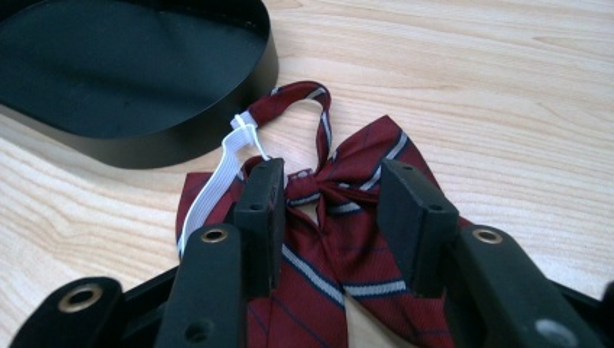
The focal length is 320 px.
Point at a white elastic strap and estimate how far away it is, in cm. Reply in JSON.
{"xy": [242, 138], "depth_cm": 17.1}
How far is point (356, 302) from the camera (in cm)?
13.6
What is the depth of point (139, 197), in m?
0.176
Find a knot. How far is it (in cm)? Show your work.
Position in the image: (301, 189)
Edge pixels: (297, 172), (305, 203)
Size in pixels = √((305 - 297)² + (203 - 172)²) = 32 px
Actual size ≈ 1.5 cm
Depth = focal length × actual size / size in pixels = 320 × 1.5 / 32 = 15.0 cm
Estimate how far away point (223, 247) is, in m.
0.066
